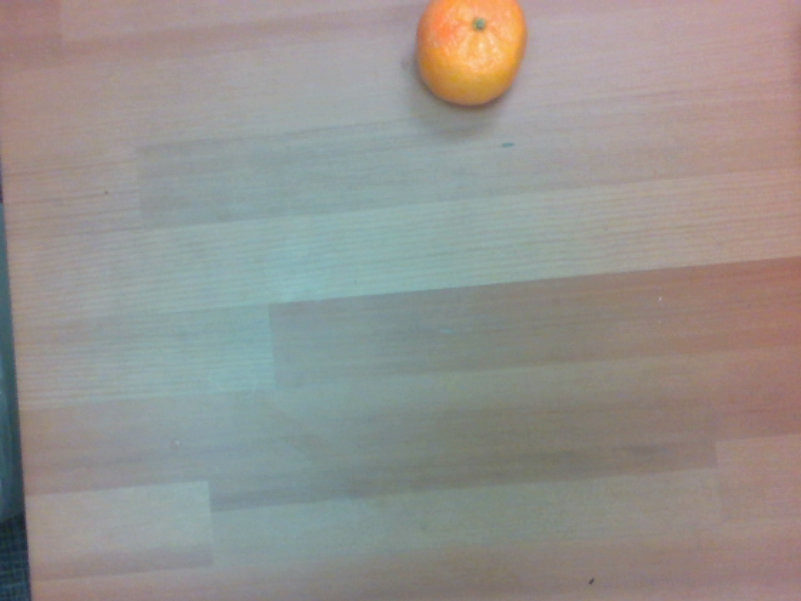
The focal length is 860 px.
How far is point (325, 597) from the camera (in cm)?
40.9
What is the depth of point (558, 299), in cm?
41.3
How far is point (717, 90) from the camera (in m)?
0.42
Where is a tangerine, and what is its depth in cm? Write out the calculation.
Position in the image: (469, 50)
Opposite edges: (418, 53), (524, 53)
Apparent size = 524 - 418 = 106 px
Real size ≈ 4.8 cm
Distance = focal length · real size / apparent size = 860 · 4.8 / 106 = 38.9 cm
